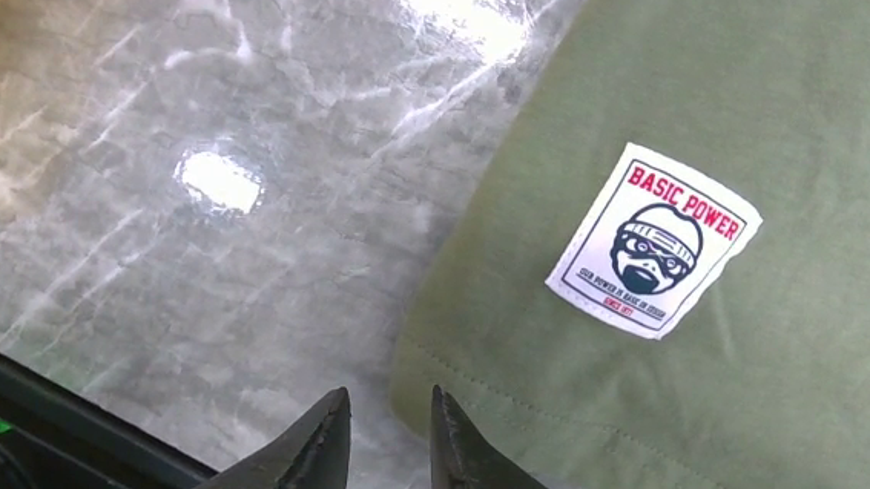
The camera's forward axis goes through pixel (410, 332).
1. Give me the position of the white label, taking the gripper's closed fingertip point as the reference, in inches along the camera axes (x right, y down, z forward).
(2.8, -1.8, 0.3)
